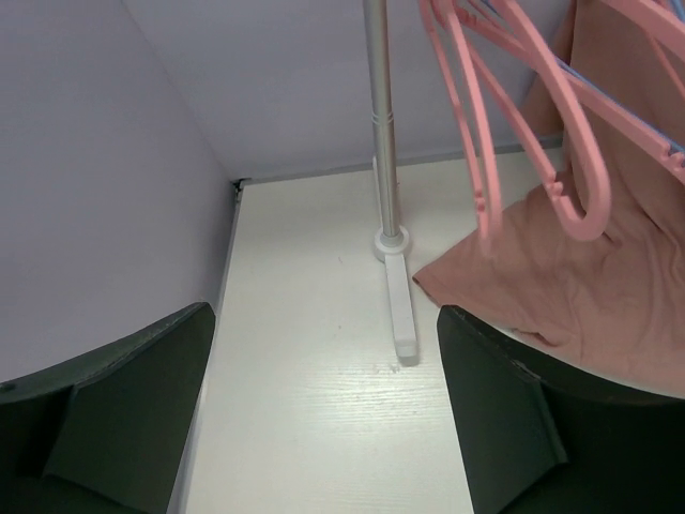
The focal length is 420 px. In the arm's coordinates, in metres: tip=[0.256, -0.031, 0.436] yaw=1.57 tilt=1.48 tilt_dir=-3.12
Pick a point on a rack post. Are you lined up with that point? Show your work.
Rack post: pixel (382, 129)
Where the gripper would land, going straight down: (401, 476)
Gap right in the image ≈ 0.020 m, ignoring height (the point only appears left of the landing spot because of the viewpoint)
Gap up in the image ≈ 0.319 m
Image right, in the arm's axes = (cos(yaw), sin(yaw)) = (cos(1.57), sin(1.57)) = (0.001, 1.000)
Image up, in the arm's axes = (-sin(yaw), cos(yaw)) = (-1.000, 0.001)
Move = gap right * image right + gap up * image up = 0.020 * (0.001, 1.000) + 0.319 * (-1.000, 0.001) = (-0.319, 0.020) m
New position = tip + move = (0.256, -0.031) + (-0.319, 0.020) = (-0.063, -0.011) m
Distance to move = sqrt((-0.319)^2 + 0.020^2) = 0.320 m
Lined up (within 0.02 m)? 0.320 >= 0.02, so no
